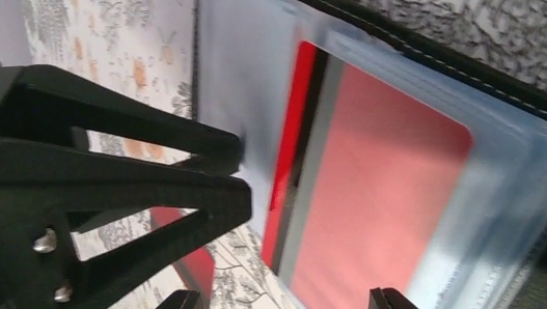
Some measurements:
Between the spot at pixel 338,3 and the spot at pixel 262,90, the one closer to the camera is the spot at pixel 338,3.
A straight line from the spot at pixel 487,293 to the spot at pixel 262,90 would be 8.8 cm long.
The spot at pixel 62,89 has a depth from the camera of 15.3 cm.
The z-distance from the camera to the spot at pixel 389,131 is 10.4 cm.
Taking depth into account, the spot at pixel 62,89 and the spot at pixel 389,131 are 11.2 cm apart.
